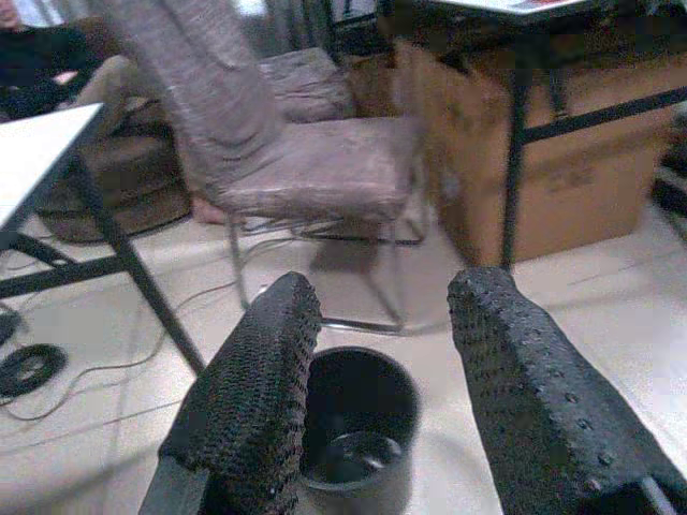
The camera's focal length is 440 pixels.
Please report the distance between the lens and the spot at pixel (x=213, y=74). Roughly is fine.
38 in or so.
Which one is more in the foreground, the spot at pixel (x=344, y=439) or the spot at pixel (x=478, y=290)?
The spot at pixel (x=478, y=290), it seems.
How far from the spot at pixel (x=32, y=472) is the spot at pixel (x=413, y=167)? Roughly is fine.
approx 41 in
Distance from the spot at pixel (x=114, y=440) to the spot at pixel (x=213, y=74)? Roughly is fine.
I get 33 in.
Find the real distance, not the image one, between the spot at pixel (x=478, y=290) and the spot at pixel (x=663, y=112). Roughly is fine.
Estimated: 46 in.
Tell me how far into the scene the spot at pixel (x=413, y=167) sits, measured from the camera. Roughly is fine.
Looks like 38 in.
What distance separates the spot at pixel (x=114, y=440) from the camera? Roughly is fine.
That's 38 in.
